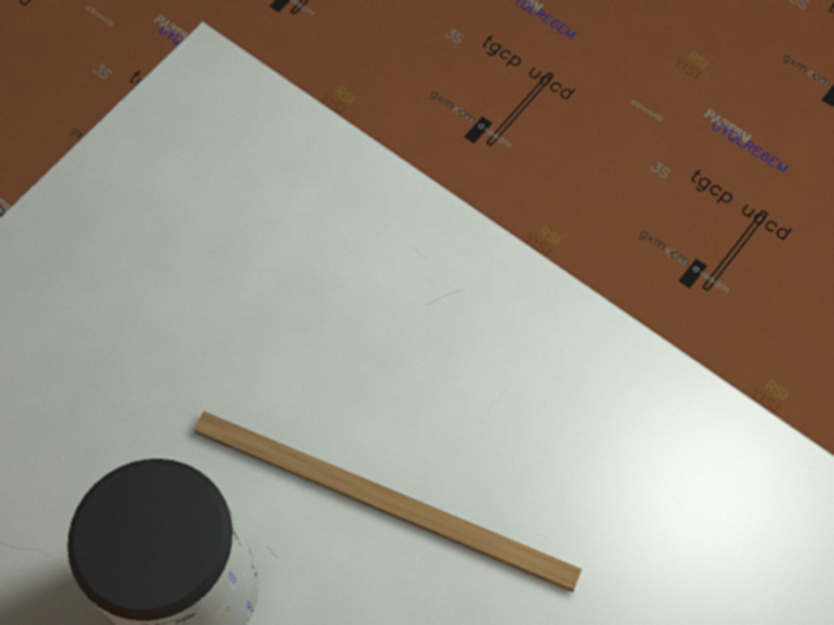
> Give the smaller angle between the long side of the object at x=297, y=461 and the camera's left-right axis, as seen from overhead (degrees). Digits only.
23
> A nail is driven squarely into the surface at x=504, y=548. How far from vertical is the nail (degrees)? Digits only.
0
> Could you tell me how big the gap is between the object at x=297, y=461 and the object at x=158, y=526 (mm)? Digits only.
40
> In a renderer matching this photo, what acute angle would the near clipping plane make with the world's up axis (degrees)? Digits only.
66
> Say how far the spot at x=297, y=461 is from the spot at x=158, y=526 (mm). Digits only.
131
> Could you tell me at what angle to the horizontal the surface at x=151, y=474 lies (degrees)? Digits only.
0
